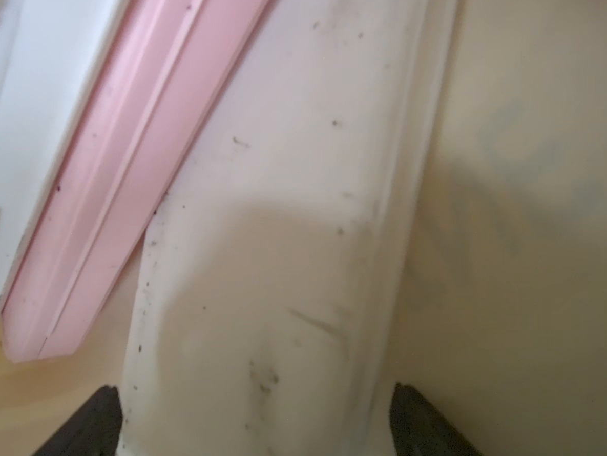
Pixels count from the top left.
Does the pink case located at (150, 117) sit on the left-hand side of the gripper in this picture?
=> Yes.
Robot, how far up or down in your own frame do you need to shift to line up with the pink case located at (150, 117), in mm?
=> up 66
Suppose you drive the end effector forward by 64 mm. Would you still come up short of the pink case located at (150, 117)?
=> No.
